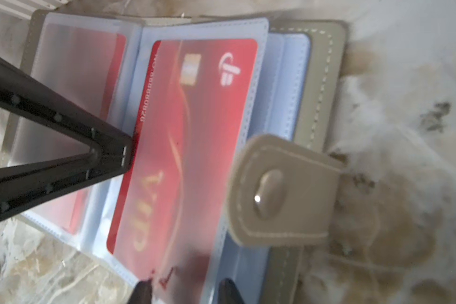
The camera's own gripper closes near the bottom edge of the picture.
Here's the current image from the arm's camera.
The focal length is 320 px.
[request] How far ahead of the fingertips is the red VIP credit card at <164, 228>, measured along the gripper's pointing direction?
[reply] ~2.0 cm
